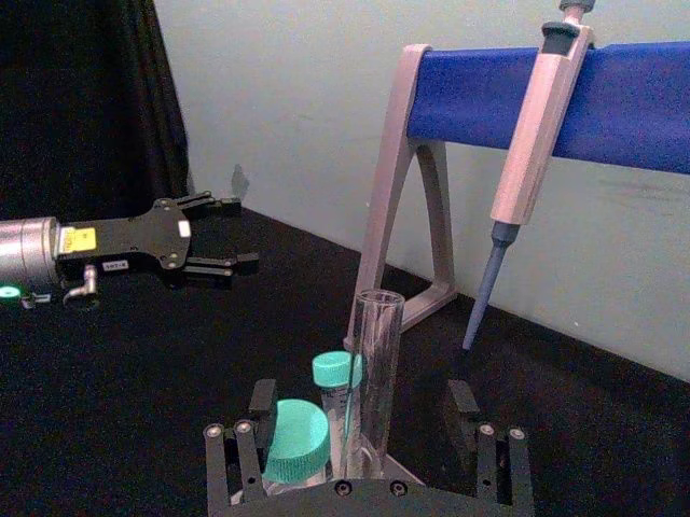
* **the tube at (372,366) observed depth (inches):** 6.1
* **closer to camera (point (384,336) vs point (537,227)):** point (384,336)
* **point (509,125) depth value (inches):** 11.6
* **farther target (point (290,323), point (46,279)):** point (290,323)
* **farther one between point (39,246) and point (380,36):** point (380,36)
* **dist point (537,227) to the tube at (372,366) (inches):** 13.5
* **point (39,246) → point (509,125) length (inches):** 13.8
